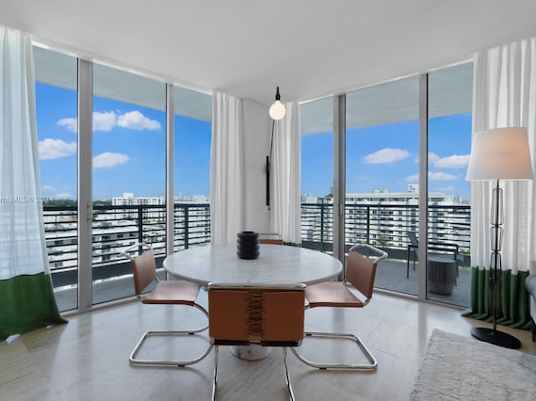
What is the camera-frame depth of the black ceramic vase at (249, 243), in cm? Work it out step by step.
Opposite edges: (248, 230), (248, 259)
True size across the view ≈ 21.7 cm
Size in pixels = 259 - 230 = 29 px
Focal length ≈ 290 px
Distance = focal length · true size / size in pixels = 290 · 21.7 / 29 = 217.0 cm
